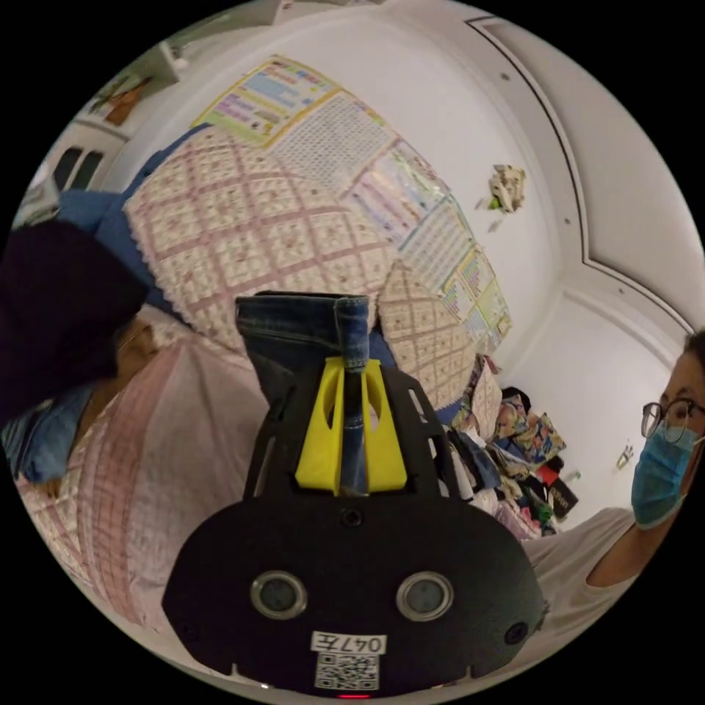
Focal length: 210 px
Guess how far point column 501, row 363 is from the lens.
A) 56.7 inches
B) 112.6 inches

B)

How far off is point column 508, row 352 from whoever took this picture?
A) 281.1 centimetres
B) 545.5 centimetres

A)

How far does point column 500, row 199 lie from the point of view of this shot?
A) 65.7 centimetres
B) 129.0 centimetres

B)

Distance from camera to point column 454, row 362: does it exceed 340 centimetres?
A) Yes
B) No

B)

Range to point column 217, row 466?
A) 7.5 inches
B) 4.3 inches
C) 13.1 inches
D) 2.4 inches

C)

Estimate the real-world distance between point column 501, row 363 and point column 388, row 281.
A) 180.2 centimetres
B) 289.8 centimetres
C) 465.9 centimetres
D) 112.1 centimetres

B)

